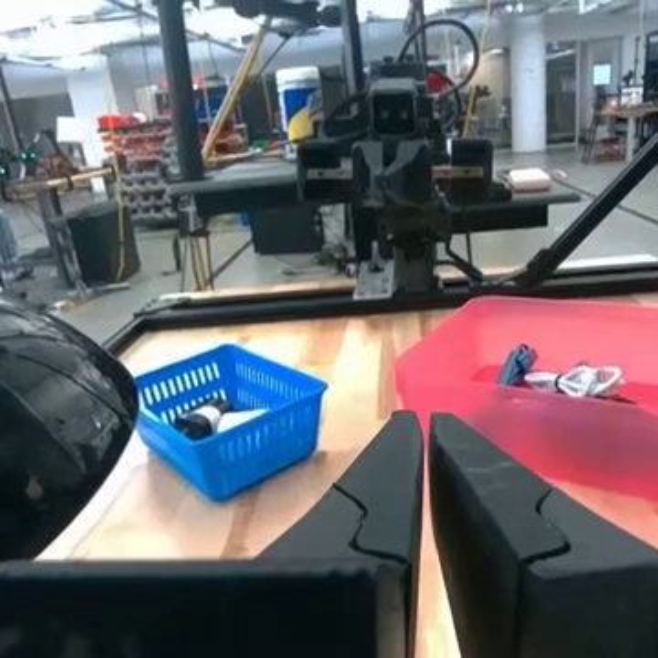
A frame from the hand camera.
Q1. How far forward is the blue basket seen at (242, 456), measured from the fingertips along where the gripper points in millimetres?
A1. 298

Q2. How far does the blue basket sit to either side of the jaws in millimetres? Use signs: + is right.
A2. -110

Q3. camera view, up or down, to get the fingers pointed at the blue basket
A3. down

